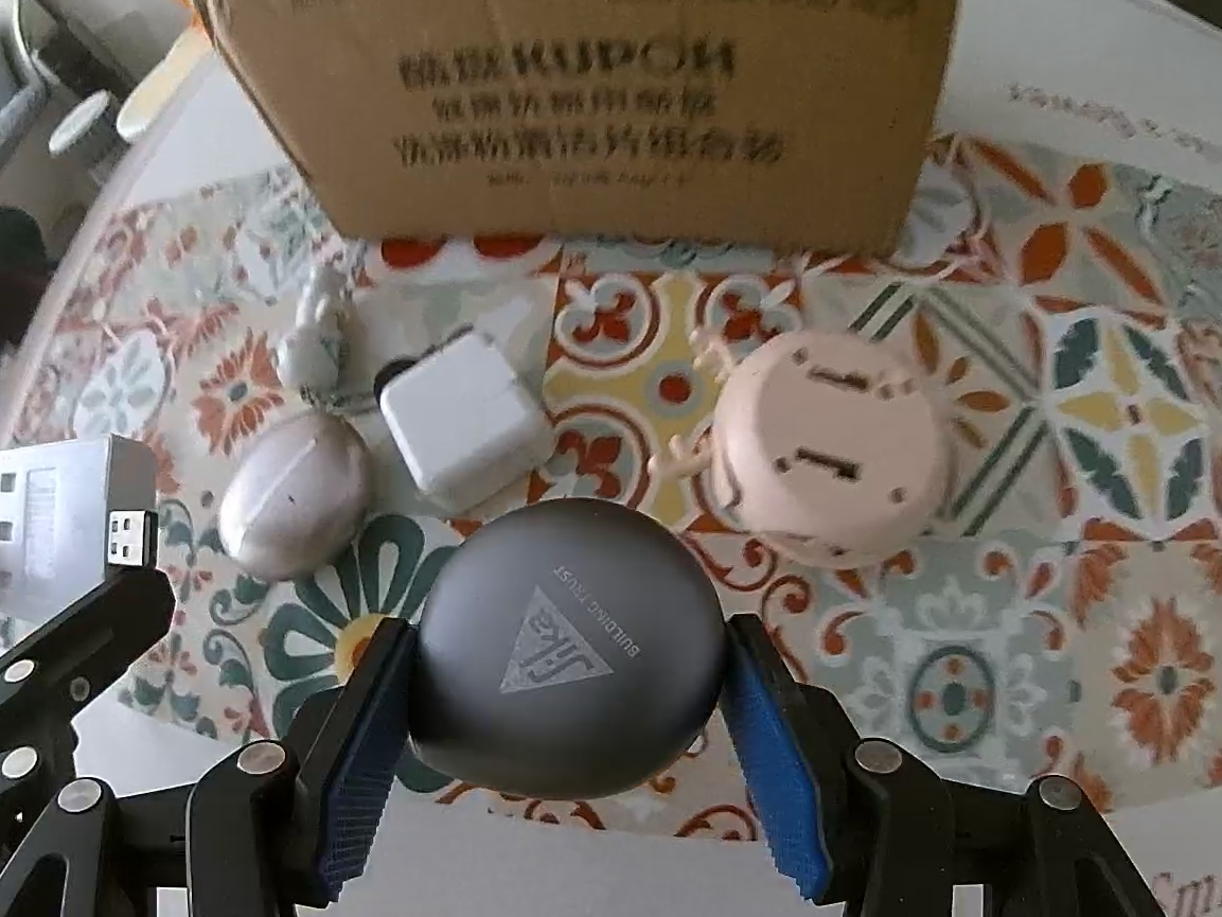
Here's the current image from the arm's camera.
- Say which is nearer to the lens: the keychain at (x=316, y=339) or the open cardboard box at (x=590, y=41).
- the open cardboard box
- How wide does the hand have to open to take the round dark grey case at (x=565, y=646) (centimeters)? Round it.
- 5 cm
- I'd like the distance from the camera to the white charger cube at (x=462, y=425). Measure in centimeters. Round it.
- 19 cm
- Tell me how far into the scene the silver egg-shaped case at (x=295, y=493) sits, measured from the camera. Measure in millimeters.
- 196 mm
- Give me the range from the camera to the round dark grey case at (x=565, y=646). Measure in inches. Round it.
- 4 in
